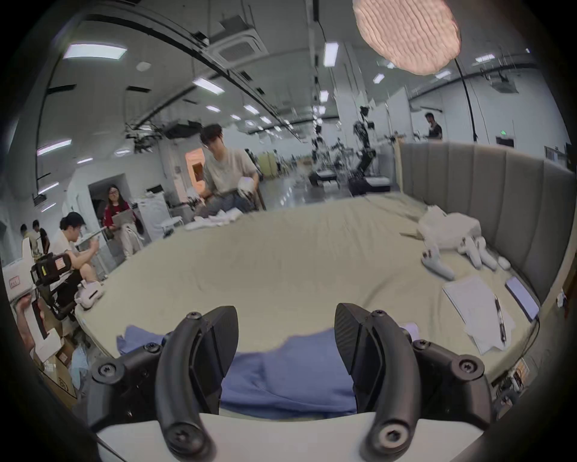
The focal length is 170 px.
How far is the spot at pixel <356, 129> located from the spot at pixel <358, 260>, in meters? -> 2.65 metres
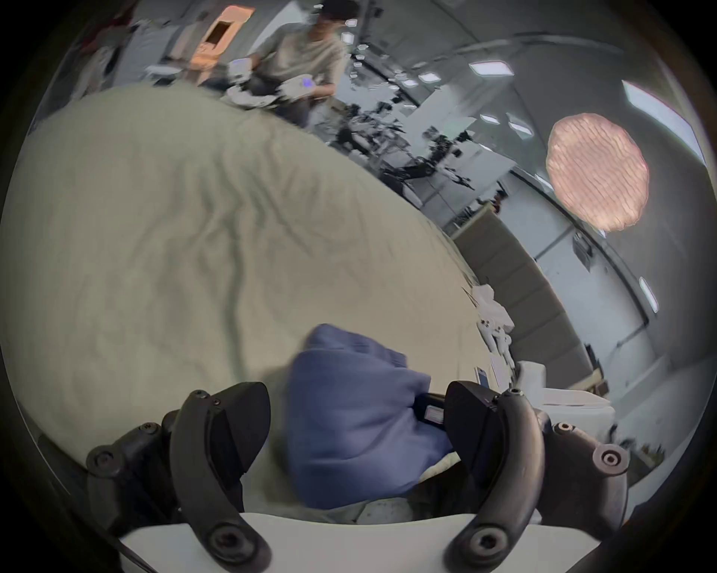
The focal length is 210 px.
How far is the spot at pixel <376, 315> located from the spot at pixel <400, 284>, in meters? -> 0.14 metres
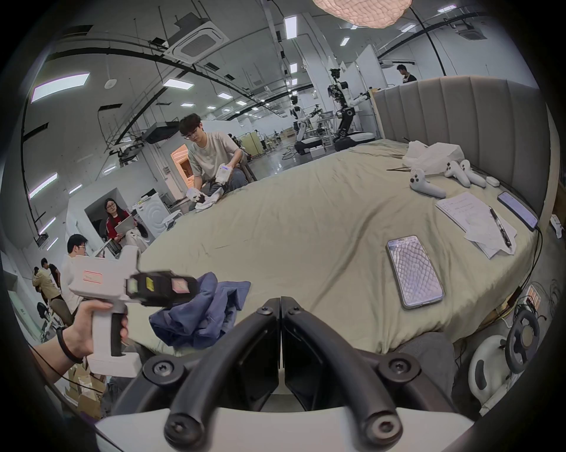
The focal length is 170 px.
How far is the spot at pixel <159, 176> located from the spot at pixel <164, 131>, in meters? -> 2.11 metres
